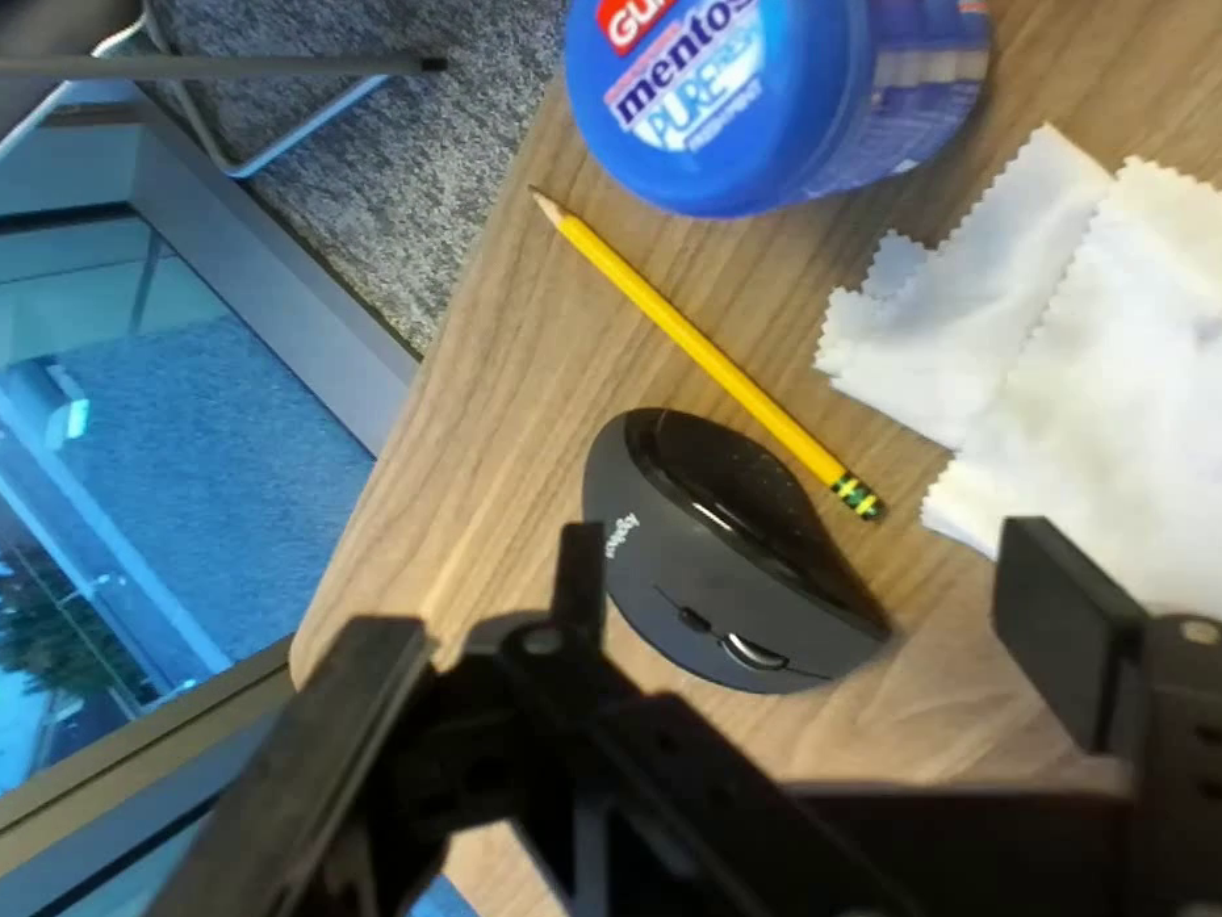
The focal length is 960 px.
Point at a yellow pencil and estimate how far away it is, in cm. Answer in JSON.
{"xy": [706, 354], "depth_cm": 29.0}
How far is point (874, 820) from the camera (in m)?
0.084
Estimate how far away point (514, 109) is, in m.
1.179
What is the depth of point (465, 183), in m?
1.258
